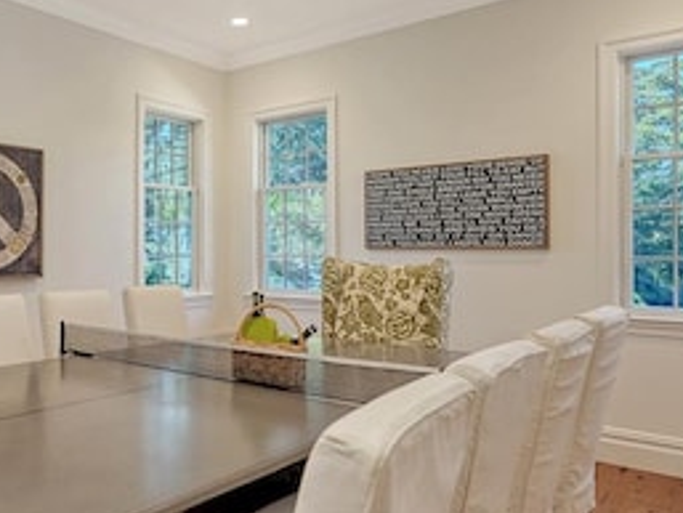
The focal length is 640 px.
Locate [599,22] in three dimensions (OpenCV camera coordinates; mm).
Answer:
(1388, -1358, 4148)

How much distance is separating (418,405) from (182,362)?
66.9 inches

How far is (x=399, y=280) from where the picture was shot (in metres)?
3.47

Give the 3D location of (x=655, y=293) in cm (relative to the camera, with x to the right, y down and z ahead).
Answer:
(163, 19, 415)

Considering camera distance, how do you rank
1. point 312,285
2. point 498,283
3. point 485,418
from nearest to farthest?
1. point 485,418
2. point 498,283
3. point 312,285

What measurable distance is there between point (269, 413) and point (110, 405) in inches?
18.9

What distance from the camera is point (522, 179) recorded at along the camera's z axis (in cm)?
432

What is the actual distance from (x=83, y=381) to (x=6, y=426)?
59cm

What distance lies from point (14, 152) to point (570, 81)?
338cm

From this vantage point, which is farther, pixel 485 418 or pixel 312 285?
pixel 312 285

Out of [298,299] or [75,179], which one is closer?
[75,179]

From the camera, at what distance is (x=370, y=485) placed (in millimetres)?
833

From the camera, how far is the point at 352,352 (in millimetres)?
2902

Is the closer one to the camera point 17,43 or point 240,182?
point 17,43

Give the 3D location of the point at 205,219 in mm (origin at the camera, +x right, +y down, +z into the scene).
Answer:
(-1185, -321, 5339)

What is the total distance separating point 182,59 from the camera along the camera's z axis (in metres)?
5.01

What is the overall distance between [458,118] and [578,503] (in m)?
2.80

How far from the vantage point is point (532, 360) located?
154 cm

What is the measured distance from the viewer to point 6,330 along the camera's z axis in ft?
8.24

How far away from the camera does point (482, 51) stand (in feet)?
14.6

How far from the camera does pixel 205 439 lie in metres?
1.58

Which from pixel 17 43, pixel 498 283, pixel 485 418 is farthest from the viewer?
pixel 498 283

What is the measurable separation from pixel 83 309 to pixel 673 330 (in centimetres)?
313
